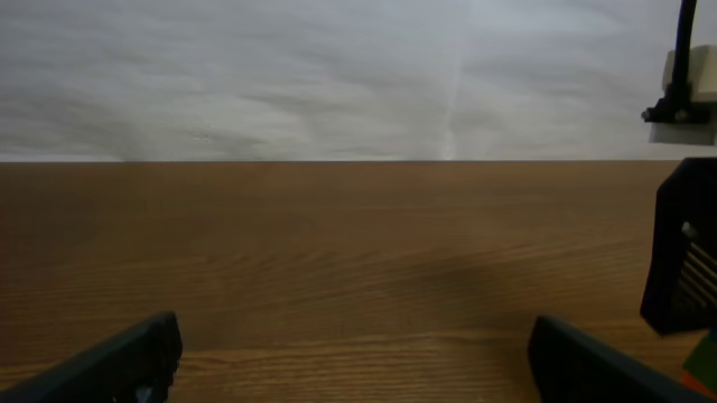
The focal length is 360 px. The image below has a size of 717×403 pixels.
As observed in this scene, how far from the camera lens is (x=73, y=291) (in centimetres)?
34.8

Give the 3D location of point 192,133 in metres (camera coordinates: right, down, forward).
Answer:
(-0.264, -0.115, 0.603)

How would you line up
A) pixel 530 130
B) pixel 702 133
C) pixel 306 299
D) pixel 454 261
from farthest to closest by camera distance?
1. pixel 530 130
2. pixel 454 261
3. pixel 306 299
4. pixel 702 133

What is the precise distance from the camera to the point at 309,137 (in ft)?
2.066

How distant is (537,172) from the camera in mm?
648

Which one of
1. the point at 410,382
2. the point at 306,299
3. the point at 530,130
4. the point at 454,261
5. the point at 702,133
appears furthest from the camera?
the point at 530,130

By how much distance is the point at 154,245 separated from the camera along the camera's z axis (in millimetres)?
417

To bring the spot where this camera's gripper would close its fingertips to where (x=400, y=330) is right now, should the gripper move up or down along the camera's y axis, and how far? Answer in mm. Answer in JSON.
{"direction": "down", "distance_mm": 80}

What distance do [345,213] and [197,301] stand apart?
0.725 ft

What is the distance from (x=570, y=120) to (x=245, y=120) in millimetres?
585

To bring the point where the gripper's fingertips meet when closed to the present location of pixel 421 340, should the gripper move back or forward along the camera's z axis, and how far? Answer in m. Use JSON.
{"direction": "forward", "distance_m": 0.220}

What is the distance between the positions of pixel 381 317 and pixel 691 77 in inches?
10.85

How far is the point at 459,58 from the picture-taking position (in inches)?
23.15

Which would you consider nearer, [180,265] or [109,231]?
[180,265]

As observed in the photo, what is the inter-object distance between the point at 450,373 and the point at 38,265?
42.3 centimetres

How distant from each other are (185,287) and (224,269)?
4.2cm

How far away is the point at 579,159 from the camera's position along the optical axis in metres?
0.713

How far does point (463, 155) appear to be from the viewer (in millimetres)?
678

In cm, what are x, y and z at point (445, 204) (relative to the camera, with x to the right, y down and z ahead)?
(13.9, 0.3, 53.2)

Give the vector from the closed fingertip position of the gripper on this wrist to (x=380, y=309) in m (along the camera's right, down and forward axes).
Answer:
(0.028, 0.066, 0.250)

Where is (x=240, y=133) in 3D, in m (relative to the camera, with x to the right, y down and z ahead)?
(-0.186, -0.116, 0.612)

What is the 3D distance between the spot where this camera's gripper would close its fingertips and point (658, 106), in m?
0.238

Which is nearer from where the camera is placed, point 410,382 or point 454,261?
point 410,382

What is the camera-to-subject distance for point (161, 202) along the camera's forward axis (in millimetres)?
502

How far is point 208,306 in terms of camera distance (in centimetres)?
34.0

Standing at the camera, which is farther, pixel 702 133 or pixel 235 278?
pixel 235 278

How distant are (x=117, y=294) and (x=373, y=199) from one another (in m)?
0.334
